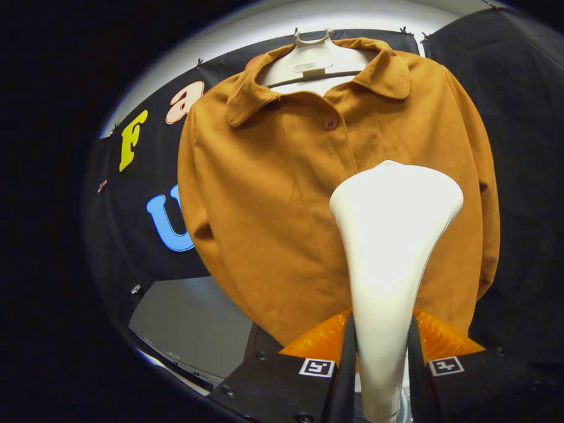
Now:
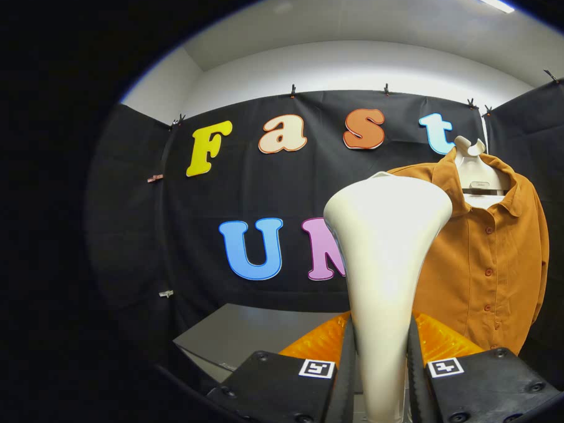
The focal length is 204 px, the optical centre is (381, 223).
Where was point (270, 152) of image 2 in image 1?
[174, 122]
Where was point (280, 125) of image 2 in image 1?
[184, 95]
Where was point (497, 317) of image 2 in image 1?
hidden
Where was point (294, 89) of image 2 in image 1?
[200, 61]
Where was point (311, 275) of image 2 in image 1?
hidden
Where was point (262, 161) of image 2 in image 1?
[169, 132]
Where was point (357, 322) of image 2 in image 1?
on the gripper
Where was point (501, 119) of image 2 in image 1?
[440, 41]
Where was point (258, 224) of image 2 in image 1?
[172, 192]
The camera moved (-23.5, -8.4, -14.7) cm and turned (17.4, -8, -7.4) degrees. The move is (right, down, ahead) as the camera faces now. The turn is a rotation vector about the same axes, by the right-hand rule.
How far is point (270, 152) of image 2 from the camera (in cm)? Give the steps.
Match in image 1: (174, 122)
Lens distortion: too large to triangulate
Estimated depth ≈ 77.6 cm
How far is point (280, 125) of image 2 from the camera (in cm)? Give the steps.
Match in image 1: (184, 95)
Lens distortion: too large to triangulate
Estimated depth ≈ 78.2 cm
